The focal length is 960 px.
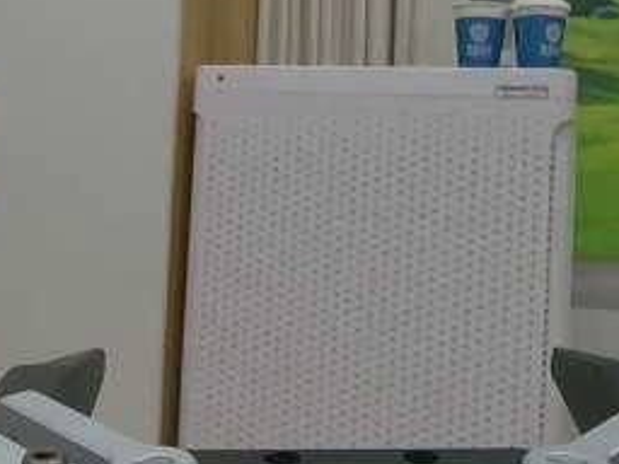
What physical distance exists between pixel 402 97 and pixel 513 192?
0.660ft

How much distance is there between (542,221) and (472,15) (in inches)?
13.49

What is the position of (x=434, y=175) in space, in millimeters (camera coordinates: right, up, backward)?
(171, 80, -1331)

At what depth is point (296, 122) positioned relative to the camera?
138.3cm

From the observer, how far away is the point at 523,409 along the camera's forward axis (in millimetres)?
1313

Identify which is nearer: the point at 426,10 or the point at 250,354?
the point at 250,354

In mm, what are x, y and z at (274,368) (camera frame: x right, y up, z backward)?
(-53, -196, -1405)

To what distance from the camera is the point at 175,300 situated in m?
1.446

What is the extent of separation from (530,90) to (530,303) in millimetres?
287

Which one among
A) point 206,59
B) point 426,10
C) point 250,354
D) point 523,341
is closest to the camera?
point 523,341

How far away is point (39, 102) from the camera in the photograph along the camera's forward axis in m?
1.473

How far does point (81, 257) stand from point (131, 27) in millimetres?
360

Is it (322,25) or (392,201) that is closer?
(392,201)

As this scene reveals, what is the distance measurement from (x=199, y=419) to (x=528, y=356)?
0.487m

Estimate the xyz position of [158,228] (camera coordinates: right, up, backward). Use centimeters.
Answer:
(-22.8, 0.6, -143.0)

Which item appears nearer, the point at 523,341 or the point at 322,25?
the point at 523,341

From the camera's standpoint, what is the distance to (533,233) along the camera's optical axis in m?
1.299

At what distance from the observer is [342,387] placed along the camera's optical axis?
1.377 m

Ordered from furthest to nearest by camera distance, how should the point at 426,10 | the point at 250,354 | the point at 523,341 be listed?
the point at 426,10
the point at 250,354
the point at 523,341

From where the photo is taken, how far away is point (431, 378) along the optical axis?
4.407 feet

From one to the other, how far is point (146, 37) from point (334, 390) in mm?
592

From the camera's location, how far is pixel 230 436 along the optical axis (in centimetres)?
142.2

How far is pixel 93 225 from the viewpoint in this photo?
1.457m
